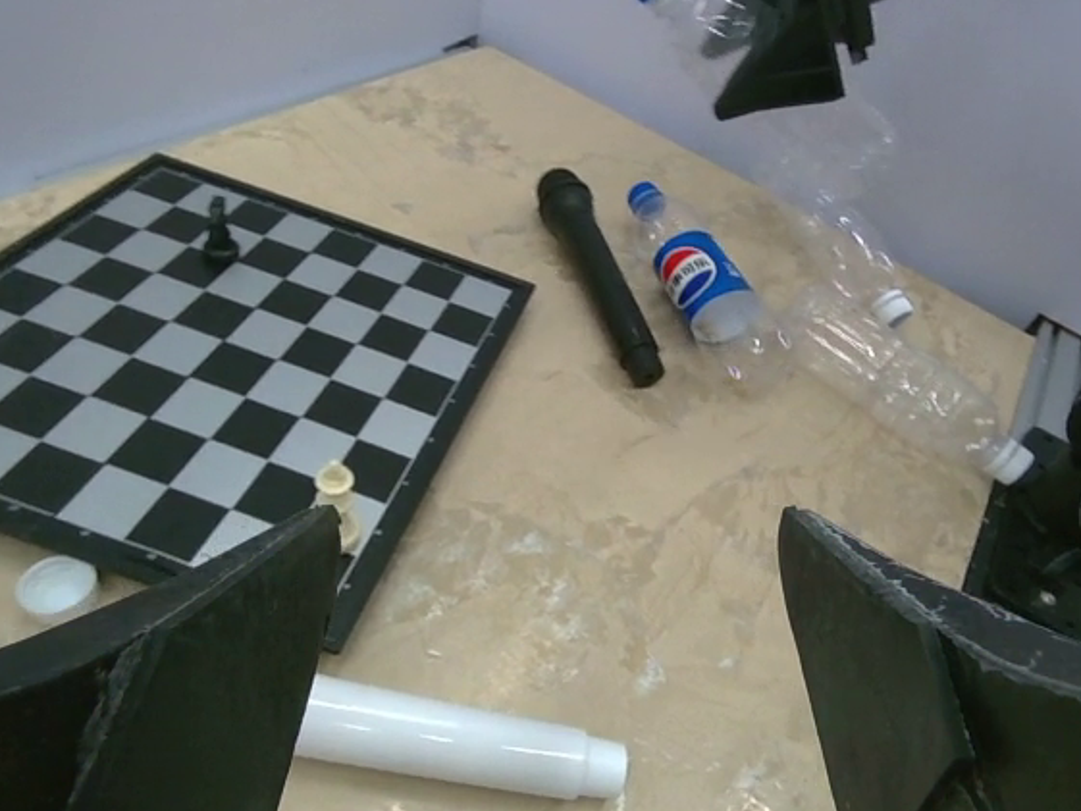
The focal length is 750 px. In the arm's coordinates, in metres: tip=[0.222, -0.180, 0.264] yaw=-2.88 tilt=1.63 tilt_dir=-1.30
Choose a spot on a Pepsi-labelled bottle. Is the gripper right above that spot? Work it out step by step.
Pepsi-labelled bottle: pixel (729, 320)
Going straight down, the gripper lands: below the picture
Error right in the picture ≈ 0.162 m
Error up in the picture ≈ 0.364 m
Picture right, in the arm's axes = (cos(yaw), sin(yaw)) = (cos(-2.88), sin(-2.88)) = (-0.966, -0.259)
Picture up, in the arm's axes = (-sin(yaw), cos(yaw)) = (0.259, -0.966)
Move = error right × picture right + error up × picture up = 0.162 × (-0.966, -0.259) + 0.364 × (0.259, -0.966) = (-0.062, -0.394) m
Target = tip + move = (0.222, -0.180) + (-0.062, -0.394) = (0.160, -0.574) m
Length of the move = √((-0.062)² + (-0.394)²) = 0.399 m
Lined up (within 0.02 m)? 0.399 ≥ 0.02, so no
